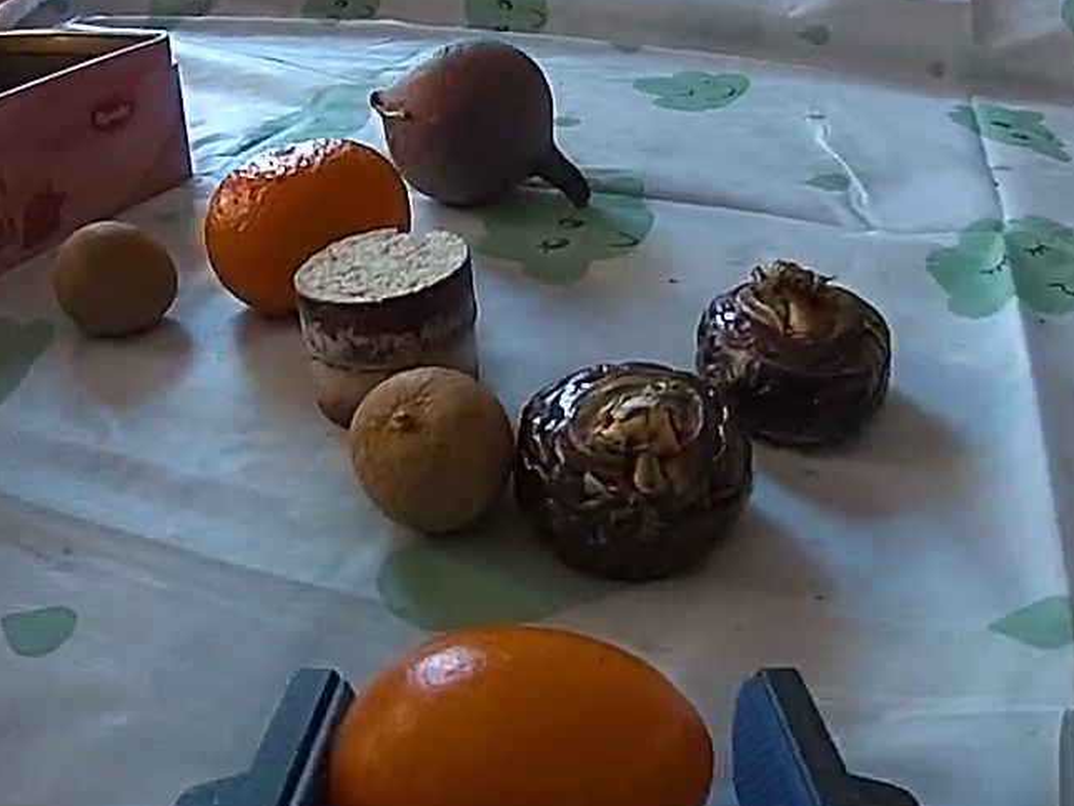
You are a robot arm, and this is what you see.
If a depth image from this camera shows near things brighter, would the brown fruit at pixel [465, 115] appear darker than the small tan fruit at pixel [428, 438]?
Yes
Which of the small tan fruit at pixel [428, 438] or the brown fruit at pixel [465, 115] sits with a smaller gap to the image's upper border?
The brown fruit
